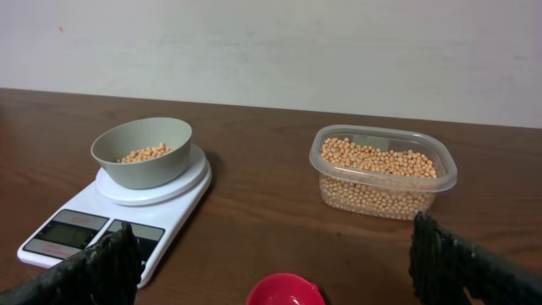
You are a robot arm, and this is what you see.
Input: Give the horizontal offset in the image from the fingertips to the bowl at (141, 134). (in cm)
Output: left by 18.4 centimeters
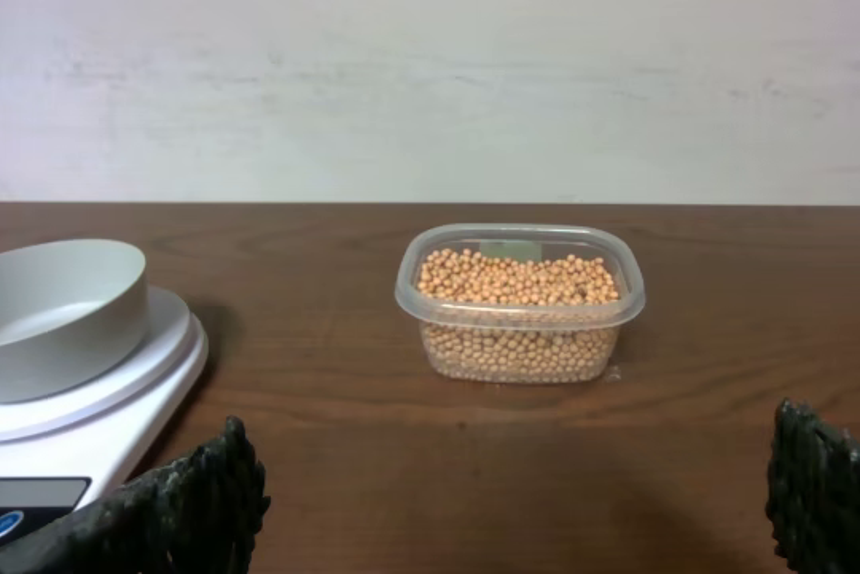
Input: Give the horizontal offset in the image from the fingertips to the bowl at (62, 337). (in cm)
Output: left by 23.0 centimeters
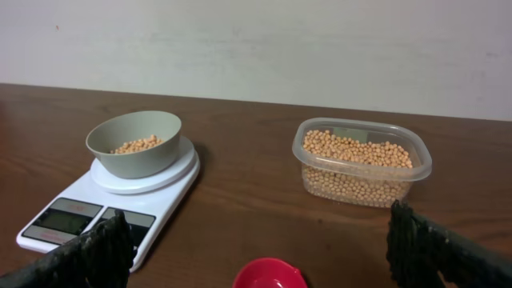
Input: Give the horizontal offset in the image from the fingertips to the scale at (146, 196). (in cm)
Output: left by 13.5 centimeters
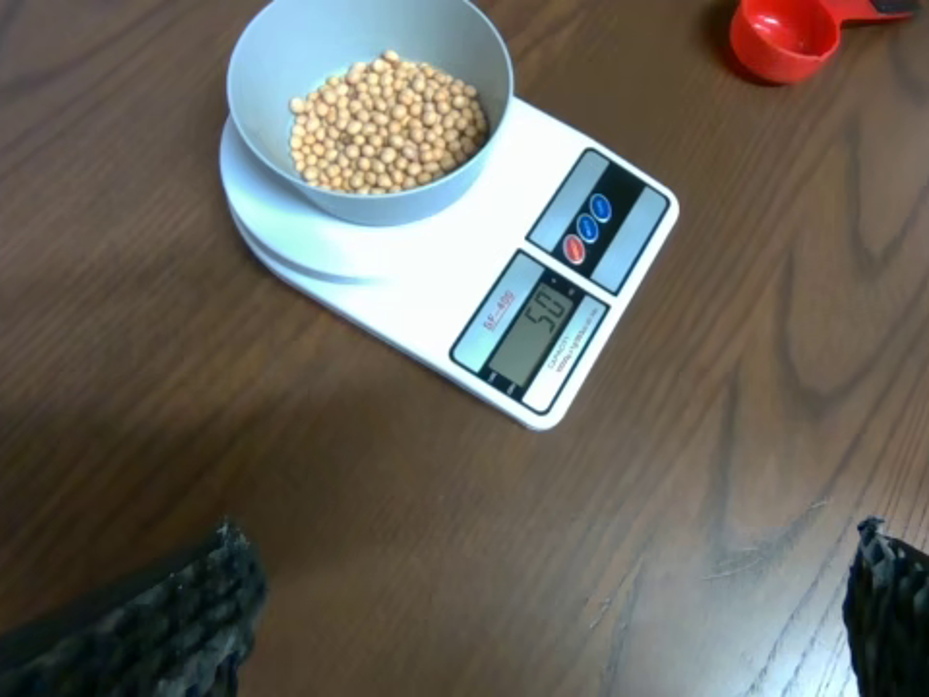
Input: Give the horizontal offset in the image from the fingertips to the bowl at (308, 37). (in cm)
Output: left by 11.9 centimeters
